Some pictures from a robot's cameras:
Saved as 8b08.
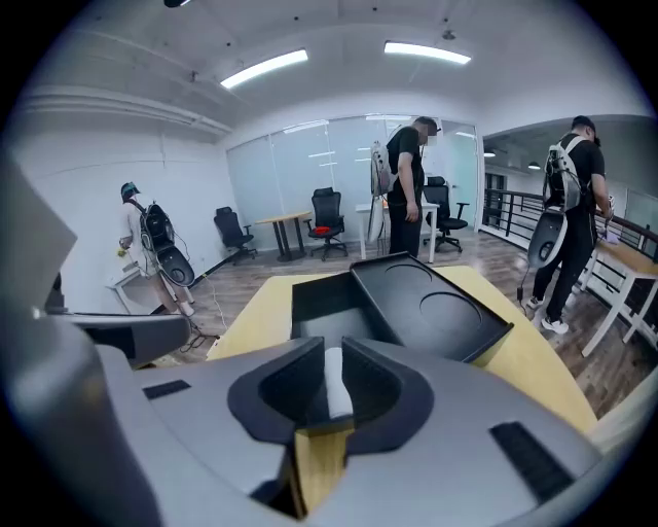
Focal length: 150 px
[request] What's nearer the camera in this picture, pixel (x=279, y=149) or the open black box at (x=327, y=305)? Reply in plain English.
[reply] The open black box at (x=327, y=305) is the nearer one.
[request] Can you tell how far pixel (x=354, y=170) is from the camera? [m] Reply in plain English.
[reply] Looks like 2.58 metres.
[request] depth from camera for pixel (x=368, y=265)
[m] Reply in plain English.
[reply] The camera is 0.29 metres from pixel (x=368, y=265).
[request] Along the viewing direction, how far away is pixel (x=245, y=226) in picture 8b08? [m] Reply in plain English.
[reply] Somewhere near 3.00 metres.
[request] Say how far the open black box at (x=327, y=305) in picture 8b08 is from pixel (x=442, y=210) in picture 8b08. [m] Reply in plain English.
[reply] About 2.81 metres, straight-line.
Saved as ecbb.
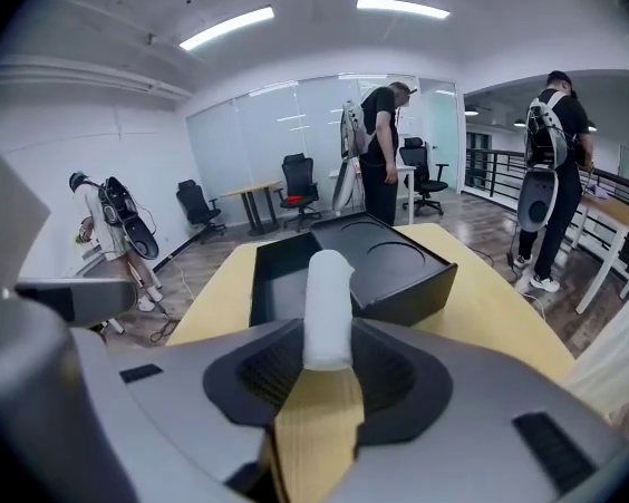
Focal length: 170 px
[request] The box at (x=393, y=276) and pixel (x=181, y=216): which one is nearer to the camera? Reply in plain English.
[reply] It looks like the box at (x=393, y=276) is nearer.
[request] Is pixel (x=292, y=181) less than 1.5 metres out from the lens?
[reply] no
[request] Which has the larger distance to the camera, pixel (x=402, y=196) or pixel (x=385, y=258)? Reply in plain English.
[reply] Pixel (x=402, y=196) is the farther one.
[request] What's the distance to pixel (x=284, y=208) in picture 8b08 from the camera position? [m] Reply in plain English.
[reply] 2.96 metres from the camera.
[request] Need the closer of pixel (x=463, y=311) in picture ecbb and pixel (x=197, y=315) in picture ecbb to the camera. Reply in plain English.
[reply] Pixel (x=463, y=311) in picture ecbb is closest.
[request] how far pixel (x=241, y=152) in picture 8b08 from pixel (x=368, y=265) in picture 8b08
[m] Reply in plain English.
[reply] About 3.75 metres, straight-line.
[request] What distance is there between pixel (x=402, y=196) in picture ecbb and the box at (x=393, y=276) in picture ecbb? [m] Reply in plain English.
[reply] The distance is about 3.19 metres.
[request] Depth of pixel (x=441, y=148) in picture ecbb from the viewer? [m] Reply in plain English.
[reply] Looks like 2.46 metres.
